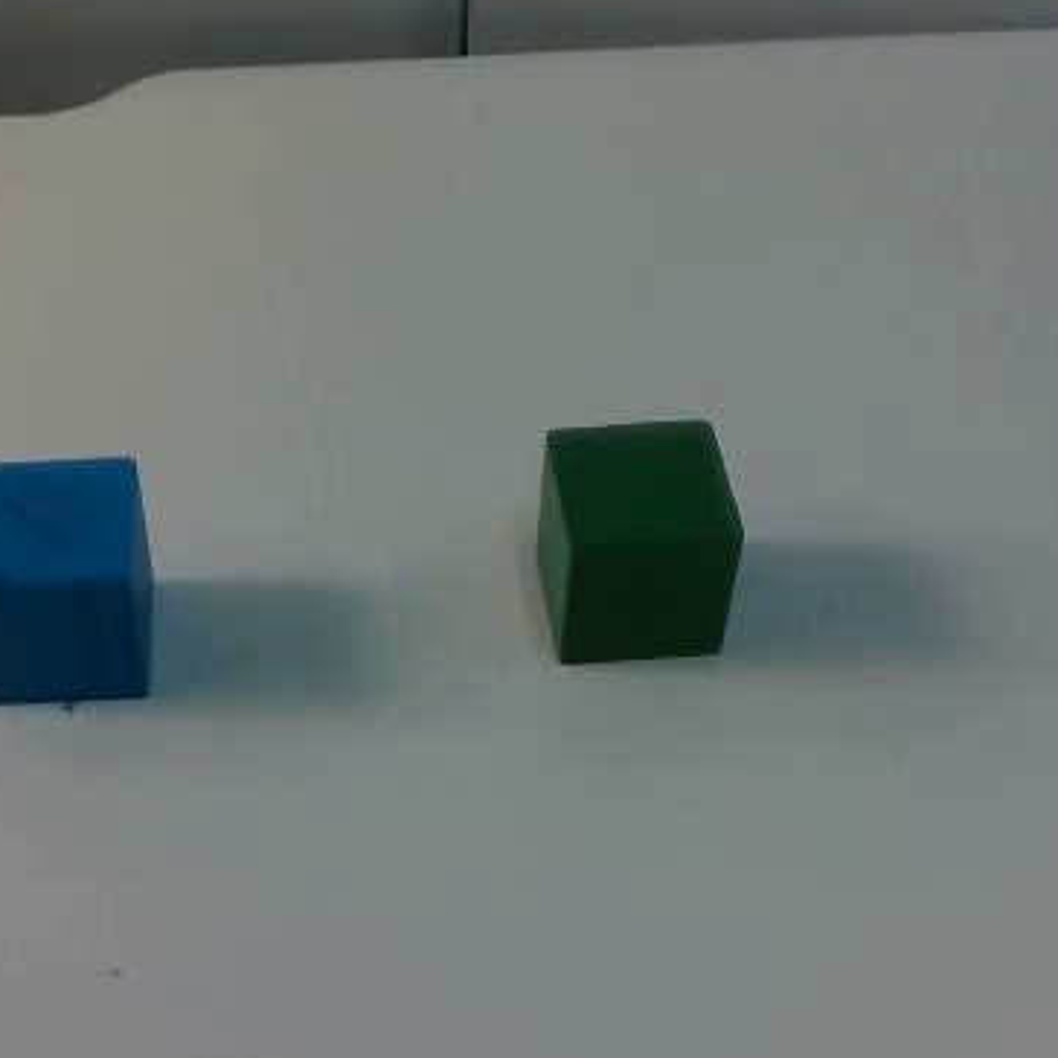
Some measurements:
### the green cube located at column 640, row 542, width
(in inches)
~2.4 in

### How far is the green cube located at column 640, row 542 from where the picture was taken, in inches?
~19.2 in

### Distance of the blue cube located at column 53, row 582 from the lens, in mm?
~480 mm

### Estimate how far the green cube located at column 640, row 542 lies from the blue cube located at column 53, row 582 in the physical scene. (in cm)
~16.1 cm

